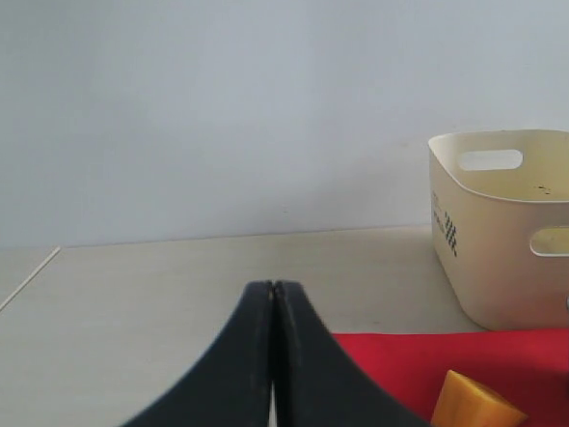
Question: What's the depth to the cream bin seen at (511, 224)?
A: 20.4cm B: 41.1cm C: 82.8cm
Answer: B

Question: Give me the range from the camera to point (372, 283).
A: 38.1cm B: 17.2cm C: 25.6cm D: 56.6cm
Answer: D

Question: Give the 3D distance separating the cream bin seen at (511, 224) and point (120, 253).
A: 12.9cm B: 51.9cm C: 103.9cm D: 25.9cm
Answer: B

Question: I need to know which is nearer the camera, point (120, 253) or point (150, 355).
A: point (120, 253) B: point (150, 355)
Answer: B

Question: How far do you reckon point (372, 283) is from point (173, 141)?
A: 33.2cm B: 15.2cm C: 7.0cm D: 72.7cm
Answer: A

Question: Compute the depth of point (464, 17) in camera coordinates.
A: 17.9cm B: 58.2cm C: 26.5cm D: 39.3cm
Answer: B

